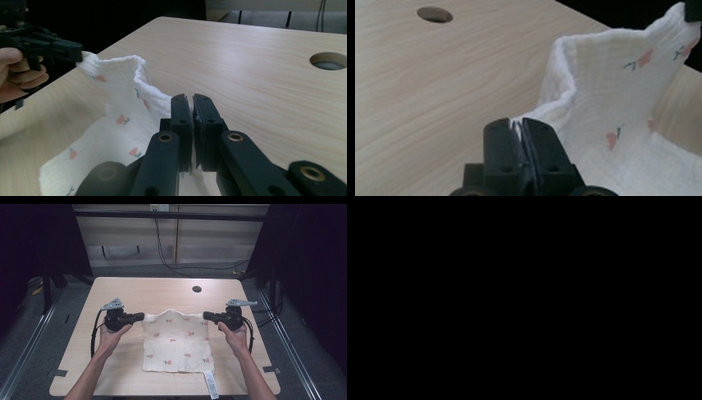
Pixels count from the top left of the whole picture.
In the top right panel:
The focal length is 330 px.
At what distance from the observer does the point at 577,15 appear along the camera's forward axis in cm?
58.7

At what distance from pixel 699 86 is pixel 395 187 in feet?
1.45

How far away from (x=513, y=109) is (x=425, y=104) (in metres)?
0.09

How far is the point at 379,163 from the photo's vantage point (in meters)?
0.23

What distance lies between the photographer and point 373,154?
0.23 m

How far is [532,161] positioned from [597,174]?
0.20 metres

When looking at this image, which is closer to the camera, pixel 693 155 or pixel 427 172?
pixel 427 172

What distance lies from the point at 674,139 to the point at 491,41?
243mm

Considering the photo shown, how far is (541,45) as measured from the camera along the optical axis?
1.511ft

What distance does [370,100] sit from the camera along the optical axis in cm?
28.0

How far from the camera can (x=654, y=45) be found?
24.8 centimetres

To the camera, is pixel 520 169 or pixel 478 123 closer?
pixel 520 169

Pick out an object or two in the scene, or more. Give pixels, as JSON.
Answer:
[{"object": "cloth", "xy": [646, 120]}]

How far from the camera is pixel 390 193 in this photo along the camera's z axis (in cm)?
21.3

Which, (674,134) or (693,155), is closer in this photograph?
(693,155)

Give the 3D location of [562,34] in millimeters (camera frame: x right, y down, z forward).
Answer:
(48, -95, 510)

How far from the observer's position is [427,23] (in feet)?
1.39

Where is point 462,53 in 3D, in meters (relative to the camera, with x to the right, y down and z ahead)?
(-0.079, -0.052, 0.386)
